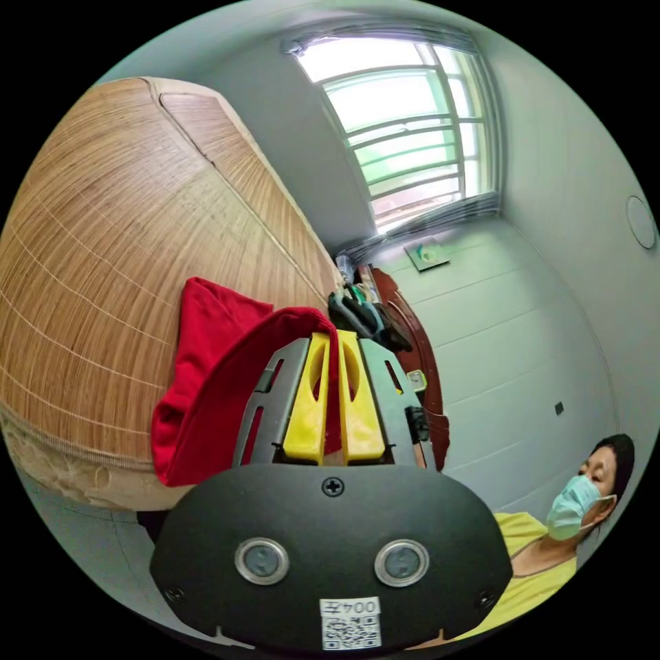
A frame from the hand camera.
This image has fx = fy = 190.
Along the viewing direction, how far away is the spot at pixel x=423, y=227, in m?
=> 2.37 m
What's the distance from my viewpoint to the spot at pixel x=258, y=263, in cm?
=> 62 cm
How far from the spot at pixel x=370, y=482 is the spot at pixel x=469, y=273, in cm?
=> 278 cm
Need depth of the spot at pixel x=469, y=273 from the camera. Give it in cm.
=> 204 cm
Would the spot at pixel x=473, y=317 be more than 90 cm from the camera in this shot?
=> yes
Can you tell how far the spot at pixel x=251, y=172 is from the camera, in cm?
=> 76 cm
